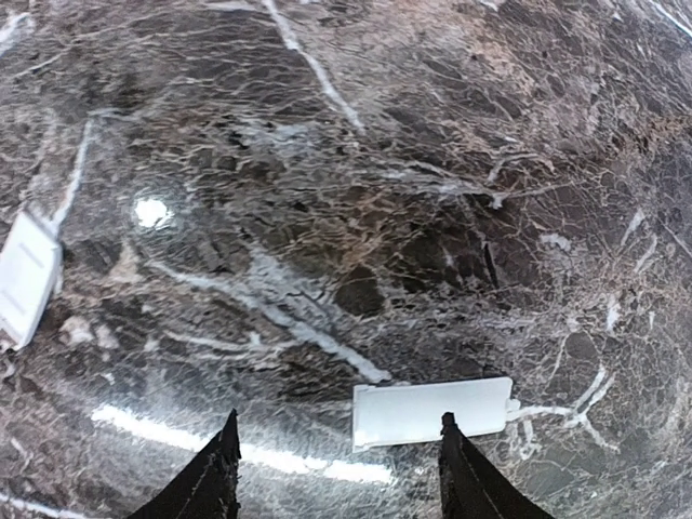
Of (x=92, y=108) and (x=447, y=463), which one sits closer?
(x=447, y=463)

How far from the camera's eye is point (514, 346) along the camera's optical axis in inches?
5.04

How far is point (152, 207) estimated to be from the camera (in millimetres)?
120

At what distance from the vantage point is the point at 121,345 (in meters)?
0.121

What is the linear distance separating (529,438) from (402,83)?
0.151 m

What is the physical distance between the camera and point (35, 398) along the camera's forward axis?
0.119 m

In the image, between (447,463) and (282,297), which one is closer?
(447,463)

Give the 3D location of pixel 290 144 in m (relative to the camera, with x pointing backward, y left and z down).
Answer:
(-0.122, 0.016, -0.039)

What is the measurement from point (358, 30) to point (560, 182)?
0.099 m

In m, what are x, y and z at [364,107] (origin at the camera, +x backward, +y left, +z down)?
(-0.123, -0.010, -0.054)

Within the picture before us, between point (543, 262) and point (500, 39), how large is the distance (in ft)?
0.305

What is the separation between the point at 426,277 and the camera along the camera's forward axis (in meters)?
0.125

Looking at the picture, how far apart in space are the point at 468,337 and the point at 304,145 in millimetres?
90

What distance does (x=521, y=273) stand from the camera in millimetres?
127

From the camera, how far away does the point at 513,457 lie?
13.0 centimetres

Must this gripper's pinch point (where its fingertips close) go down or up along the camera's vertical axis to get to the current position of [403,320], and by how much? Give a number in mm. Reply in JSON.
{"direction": "up", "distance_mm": 31}

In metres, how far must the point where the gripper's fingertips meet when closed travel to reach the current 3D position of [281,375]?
0.038

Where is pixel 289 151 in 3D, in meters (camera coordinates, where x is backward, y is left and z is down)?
(-0.122, 0.016, -0.037)

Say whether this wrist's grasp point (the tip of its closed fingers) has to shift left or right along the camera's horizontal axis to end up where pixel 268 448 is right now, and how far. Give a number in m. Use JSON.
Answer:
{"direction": "left", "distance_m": 0.025}

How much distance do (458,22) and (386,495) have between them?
0.193 meters

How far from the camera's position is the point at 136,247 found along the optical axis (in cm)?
12.0

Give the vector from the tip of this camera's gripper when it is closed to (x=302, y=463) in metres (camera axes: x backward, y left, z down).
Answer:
(-0.032, 0.013, 0.025)

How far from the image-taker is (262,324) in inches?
4.84

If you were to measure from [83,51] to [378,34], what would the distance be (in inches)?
4.91

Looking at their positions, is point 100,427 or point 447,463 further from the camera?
point 100,427
